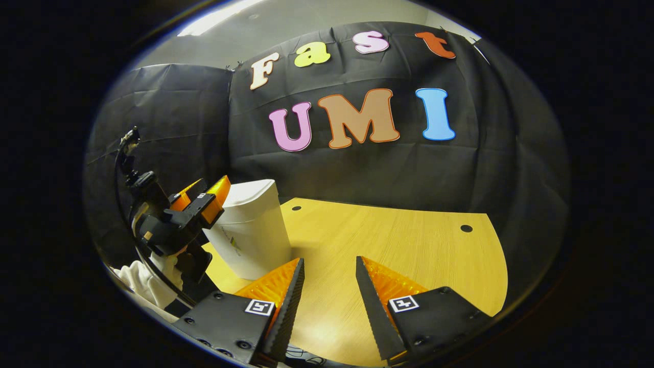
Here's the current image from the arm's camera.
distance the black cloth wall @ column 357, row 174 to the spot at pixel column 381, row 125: 11.1 in
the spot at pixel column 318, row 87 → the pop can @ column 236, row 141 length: not visible
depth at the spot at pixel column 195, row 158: 33.3 in
